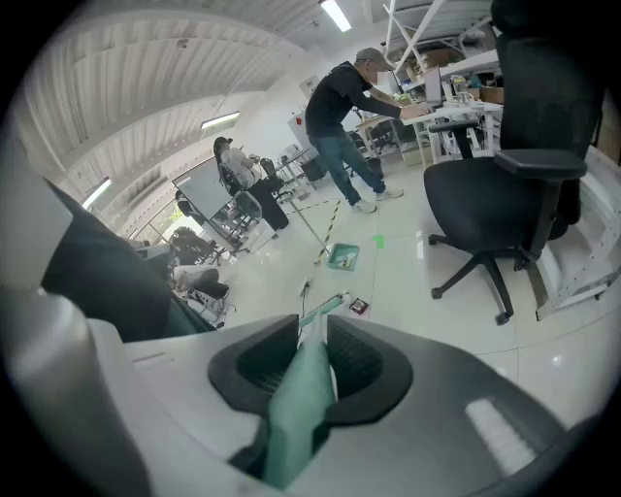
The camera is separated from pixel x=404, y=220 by 1.12 m.
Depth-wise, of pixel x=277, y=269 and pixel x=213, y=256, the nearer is pixel x=277, y=269.
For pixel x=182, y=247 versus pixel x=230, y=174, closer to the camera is pixel x=230, y=174.
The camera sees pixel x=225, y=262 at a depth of 2.87 m.
